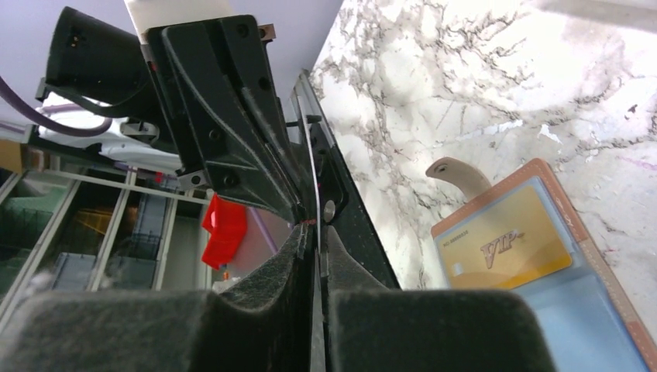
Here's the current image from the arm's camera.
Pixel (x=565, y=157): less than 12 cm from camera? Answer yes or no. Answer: No.
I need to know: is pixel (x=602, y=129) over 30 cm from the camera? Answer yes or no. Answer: No.
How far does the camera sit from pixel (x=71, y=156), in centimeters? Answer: ~45.2 cm.
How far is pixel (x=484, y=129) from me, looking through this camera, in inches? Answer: ~10.3 in.
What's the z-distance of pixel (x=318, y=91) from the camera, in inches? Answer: ~23.5 in.
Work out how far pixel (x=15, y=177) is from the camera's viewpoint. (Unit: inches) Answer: ~91.3 in.
